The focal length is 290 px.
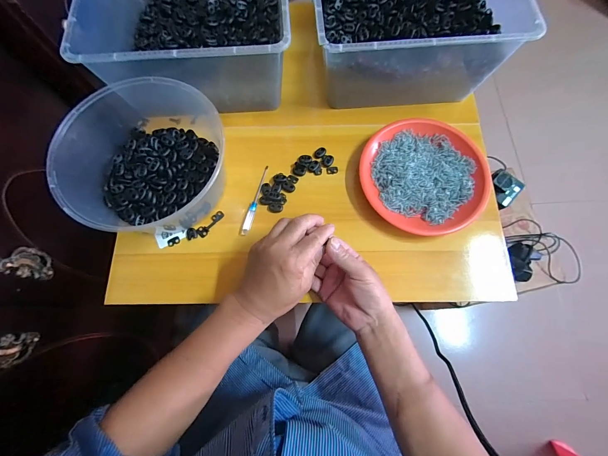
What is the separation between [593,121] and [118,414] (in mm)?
2086

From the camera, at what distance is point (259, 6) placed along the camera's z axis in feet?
1.655

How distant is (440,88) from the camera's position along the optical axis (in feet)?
1.570

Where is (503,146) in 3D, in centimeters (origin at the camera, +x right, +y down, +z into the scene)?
(73.2, -29.9, 105.4)

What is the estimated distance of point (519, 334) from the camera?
83.5cm

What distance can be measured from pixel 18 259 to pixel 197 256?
22.7 cm

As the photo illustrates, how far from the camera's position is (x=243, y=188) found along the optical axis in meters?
0.464

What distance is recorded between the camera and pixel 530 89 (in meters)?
1.708

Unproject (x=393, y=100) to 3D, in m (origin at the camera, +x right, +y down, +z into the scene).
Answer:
(0.153, -0.219, 0.492)

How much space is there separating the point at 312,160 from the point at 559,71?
1.863 metres

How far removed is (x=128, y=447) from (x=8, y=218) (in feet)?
1.089

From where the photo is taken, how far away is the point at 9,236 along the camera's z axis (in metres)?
0.381

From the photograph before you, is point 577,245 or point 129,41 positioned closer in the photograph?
point 129,41

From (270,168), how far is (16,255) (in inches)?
14.46

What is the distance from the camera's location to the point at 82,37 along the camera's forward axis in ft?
1.300

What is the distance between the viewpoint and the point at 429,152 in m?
0.469

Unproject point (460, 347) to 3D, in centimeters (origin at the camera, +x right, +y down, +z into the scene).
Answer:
(46.4, 35.5, 85.2)

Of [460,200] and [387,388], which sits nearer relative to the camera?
[387,388]

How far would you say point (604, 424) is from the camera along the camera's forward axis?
78.1 cm

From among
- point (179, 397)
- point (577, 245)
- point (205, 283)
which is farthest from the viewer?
point (577, 245)

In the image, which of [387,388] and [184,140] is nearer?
[387,388]

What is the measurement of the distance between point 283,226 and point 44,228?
37.7cm

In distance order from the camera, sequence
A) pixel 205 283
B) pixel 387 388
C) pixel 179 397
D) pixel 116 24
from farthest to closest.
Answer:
pixel 116 24 → pixel 205 283 → pixel 387 388 → pixel 179 397
